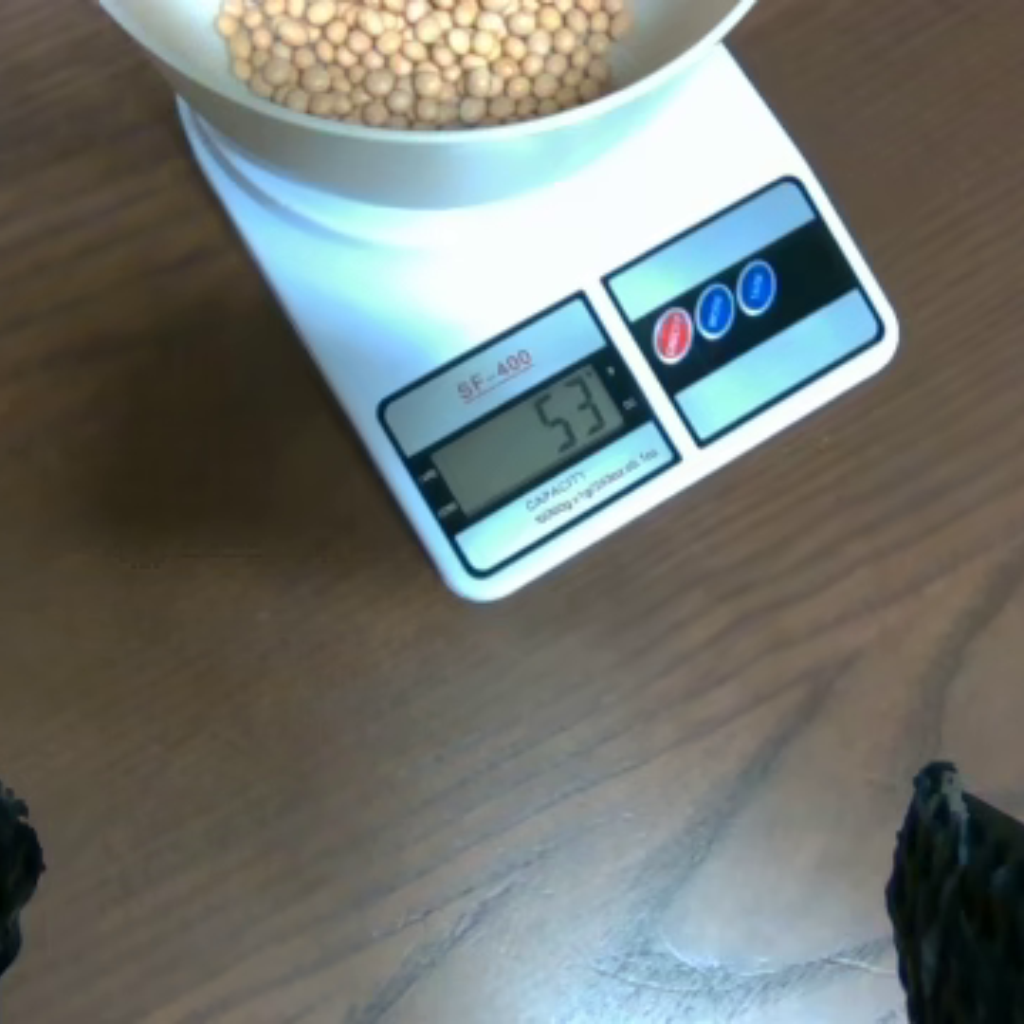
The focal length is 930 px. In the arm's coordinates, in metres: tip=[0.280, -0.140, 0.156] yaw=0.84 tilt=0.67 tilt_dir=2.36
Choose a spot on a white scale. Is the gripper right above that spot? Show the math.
White scale: pixel (547, 428)
Spot straight below the gripper: (439, 761)
Error right in the image ≈ 0.028 m
Error up in the image ≈ 0.090 m
Image right, in the arm's axes = (cos(yaw), sin(yaw)) = (cos(0.84), sin(0.84)) = (0.667, 0.745)
Image up, in the arm's axes = (-sin(yaw), cos(yaw)) = (-0.745, 0.667)
Move = error right × image right + error up × image up = 0.028 × (0.667, 0.745) + 0.090 × (-0.745, 0.667) = (-0.048, 0.081) m
Goal = tip + move = (0.280, -0.140) + (-0.048, 0.081) = (0.232, -0.059) m
Distance to move = √((-0.048)² + 0.081²) = 0.094 m
Lined up (within 0.02 m)? 0.094 ≥ 0.02, so no
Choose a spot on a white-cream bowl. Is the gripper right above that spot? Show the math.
White-cream bowl: pixel (379, 157)
Spot straight below the gripper: (439, 761)
Error right in the image ≈ -0.015 m
Error up in the image ≈ 0.123 m
Image right, in the arm's axes = (cos(yaw), sin(yaw)) = (cos(0.84), sin(0.84)) = (0.667, 0.745)
Image up, in the arm's axes = (-sin(yaw), cos(yaw)) = (-0.745, 0.667)
Move = error right × image right + error up × image up = -0.015 × (0.667, 0.745) + 0.123 × (-0.745, 0.667) = (-0.102, 0.071) m
Goal = tip + move = (0.280, -0.140) + (-0.102, 0.071) = (0.178, -0.069) m
Distance to move = √((-0.102)² + 0.071²) = 0.124 m
Lined up (within 0.02 m)? 0.124 ≥ 0.02, so no
